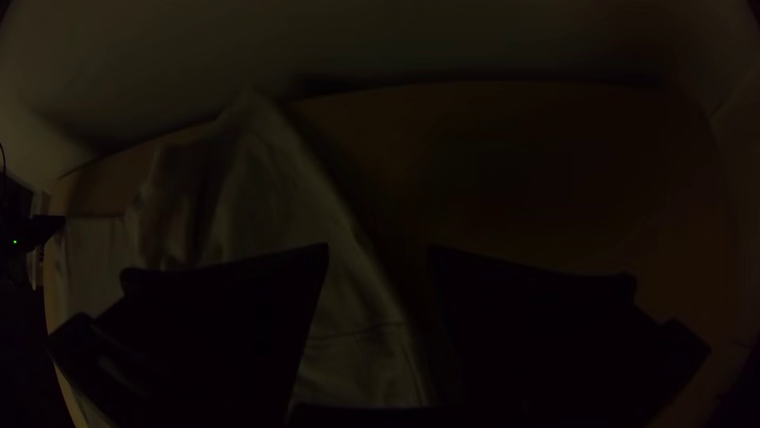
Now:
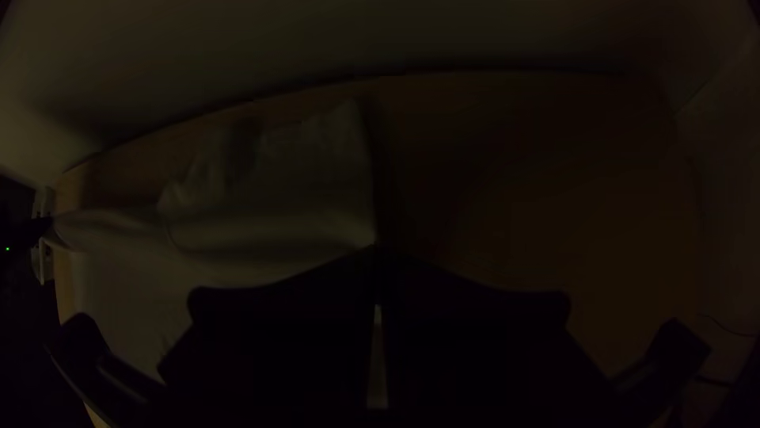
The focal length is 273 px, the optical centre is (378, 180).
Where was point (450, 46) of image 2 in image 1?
[500, 49]
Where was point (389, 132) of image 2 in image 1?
[436, 152]
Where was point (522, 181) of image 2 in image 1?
[597, 216]
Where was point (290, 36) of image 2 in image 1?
[305, 25]
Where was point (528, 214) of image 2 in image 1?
[604, 256]
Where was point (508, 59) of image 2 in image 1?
[560, 70]
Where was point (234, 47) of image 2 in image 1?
[235, 39]
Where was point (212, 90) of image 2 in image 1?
[208, 95]
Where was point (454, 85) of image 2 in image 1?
[512, 95]
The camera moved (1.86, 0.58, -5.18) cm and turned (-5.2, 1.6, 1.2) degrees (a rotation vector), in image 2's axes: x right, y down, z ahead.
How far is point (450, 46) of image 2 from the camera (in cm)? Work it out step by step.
Match in image 1: (500, 49)
Lens distortion: too large to triangulate
Depth ~ 21.2 cm
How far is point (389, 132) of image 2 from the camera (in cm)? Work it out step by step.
Match in image 1: (436, 152)
Lens distortion: small
Without the rotation = (436, 152) rotated by (5.2, -1.6, -1.2) degrees = (428, 126)
Disparity in x = 428 - 389 = 39 px
Pixels from centre = 428 - 378 = 50 px
Depth = (focal length * move right - pixels from centre * move ahead) / disparity = (273 * 1.86 - 50 * (-5.18)) / 39 = (507.78 - (-259)) / 39 = 766.78 / 39 = 19.7 cm
